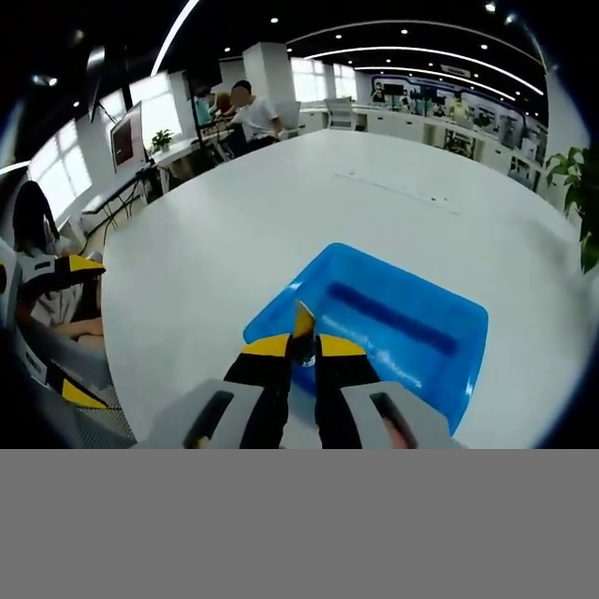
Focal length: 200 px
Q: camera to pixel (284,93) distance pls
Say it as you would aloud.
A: Three hundred twenty-one centimetres.
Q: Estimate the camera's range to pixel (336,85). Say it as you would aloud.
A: Four hundred fifty-seven centimetres.
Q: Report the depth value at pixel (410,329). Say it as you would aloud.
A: Sixteen centimetres.
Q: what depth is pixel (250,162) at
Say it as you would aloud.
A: Sixty-three centimetres.
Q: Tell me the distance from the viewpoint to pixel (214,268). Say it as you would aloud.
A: Twenty-six centimetres.
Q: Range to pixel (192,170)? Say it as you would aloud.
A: Two hundred twenty-six centimetres.
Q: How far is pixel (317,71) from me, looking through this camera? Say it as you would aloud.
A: Four hundred two centimetres.
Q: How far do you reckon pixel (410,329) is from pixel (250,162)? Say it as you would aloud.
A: Sixty-five centimetres.
